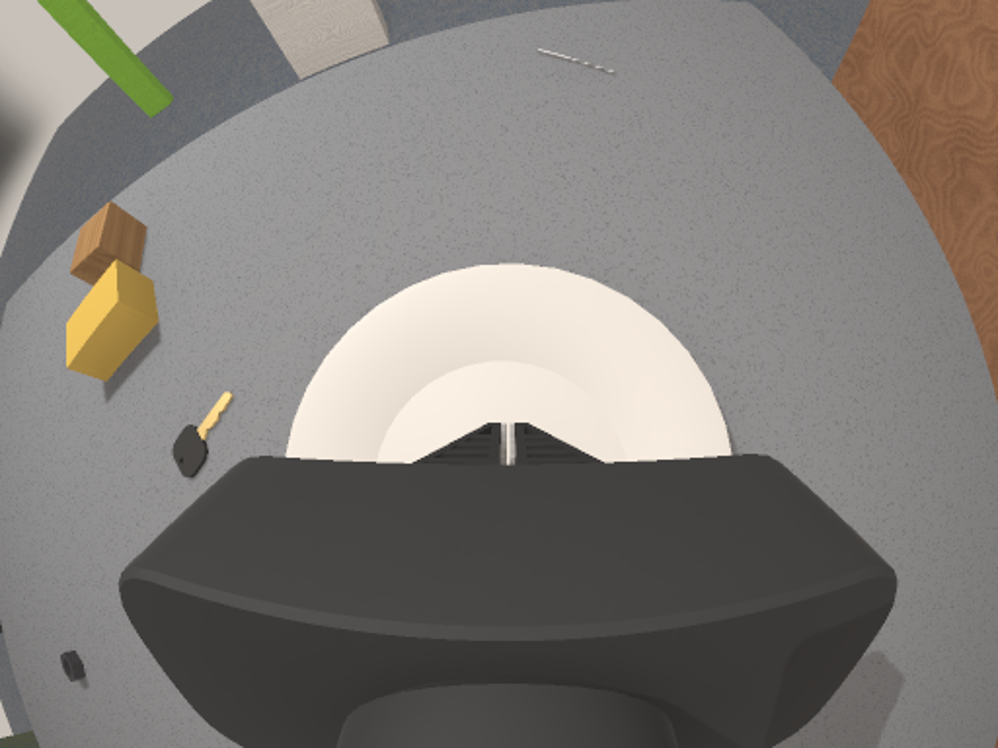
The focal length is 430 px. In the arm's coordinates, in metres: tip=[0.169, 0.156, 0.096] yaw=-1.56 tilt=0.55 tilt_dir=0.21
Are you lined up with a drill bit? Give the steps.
Drill bit: pixel (574, 59)
Spot straight below the gripper: (516, 451)
Gap right in the image ≈ 0.045 m
Gap up in the image ≈ 0.257 m
Image right, in the arm's axes = (cos(yaw), sin(yaw)) = (cos(-1.56), sin(-1.56)) = (0.011, -1.000)
Image up, in the arm's axes = (-sin(yaw), cos(yaw)) = (1.000, 0.011)
Move = gap right × image right + gap up × image up = 0.045 × (0.011, -1.000) + 0.257 × (1.000, 0.011) = (0.257, -0.042) m
Goal = tip + move = (0.169, 0.156) + (0.257, -0.042) = (0.426, 0.114) m
Distance to move = √(0.257² + (-0.042)²) = 0.260 m
Lined up (within 0.02 m)? 0.260 ≥ 0.02, so no
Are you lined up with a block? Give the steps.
Block: pixel (110, 322)
Spot straight below the gripper: (516, 451)
Gap right in the image ≈ -0.269 m
Gap up in the image ≈ 0.072 m
Image right, in the arm's axes = (cos(yaw), sin(yaw)) = (cos(-1.56), sin(-1.56)) = (0.011, -1.000)
Image up, in the arm's axes = (-sin(yaw), cos(yaw)) = (1.000, 0.011)
Move = gap right × image right + gap up × image up = -0.269 × (0.011, -1.000) + 0.072 × (1.000, 0.011) = (0.069, 0.270) m
Goal = tip + move = (0.169, 0.156) + (0.069, 0.270) = (0.238, 0.426) m
Distance to move = √(0.069² + 0.270²) = 0.279 m
Lined up (within 0.02 m)? 0.279 ≥ 0.02, so no
